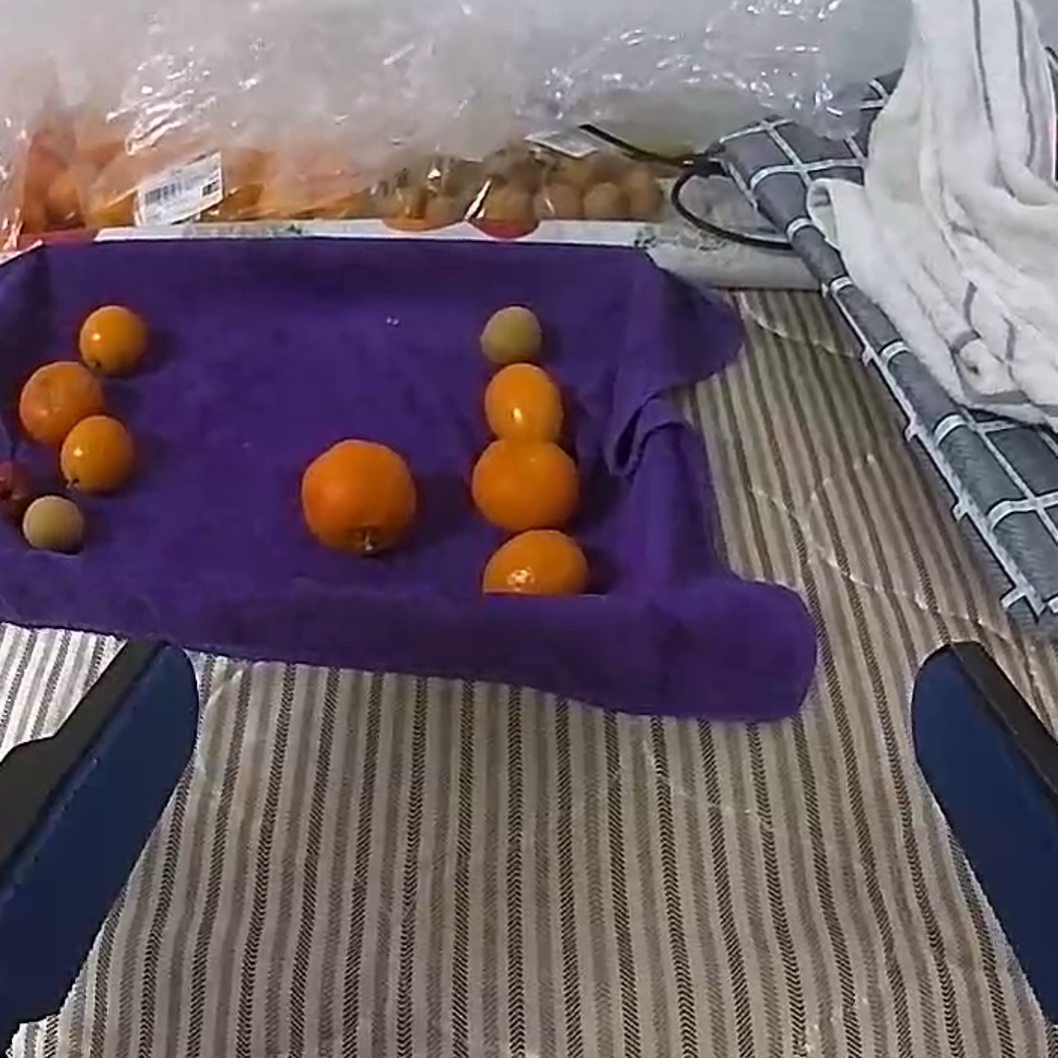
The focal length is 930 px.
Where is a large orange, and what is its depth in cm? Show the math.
Pixel: (357, 491)
Edge pixels: (301, 497), (416, 497)
Size in pixels = 416 − 301 = 115 px
Real size ≈ 4.2 cm
Depth = focal length × real size / size in pixels = 930 × 4.2 / 115 = 34.0 cm
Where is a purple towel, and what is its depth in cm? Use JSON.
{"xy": [291, 348], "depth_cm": 42.6}
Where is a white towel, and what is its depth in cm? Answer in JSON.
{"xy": [1043, 300], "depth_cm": 33.7}
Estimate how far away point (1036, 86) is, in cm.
35.9
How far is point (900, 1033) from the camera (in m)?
0.207
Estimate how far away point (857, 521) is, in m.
0.354
